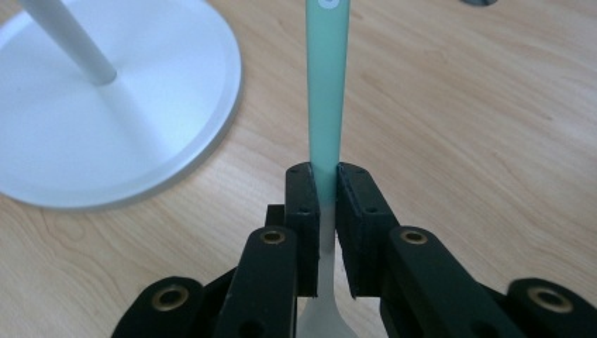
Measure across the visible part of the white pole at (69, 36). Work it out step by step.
Real span ≈ 1.8 cm
Edges: (60, 45), (81, 26)
Apparent span = √((81 − 60)² + (45 − 26)²) = 28 px
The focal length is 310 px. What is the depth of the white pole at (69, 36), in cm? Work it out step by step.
Depth = focal length × real span / apparent span = 310 × 1.8 / 28 = 19.9 cm
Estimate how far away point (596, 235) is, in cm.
20.5
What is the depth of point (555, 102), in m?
0.244
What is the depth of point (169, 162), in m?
0.208
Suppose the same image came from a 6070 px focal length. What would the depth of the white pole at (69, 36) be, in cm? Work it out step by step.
Depth = focal length × real span / apparent span = 6070 × 1.8 / 28 = 390.2 cm
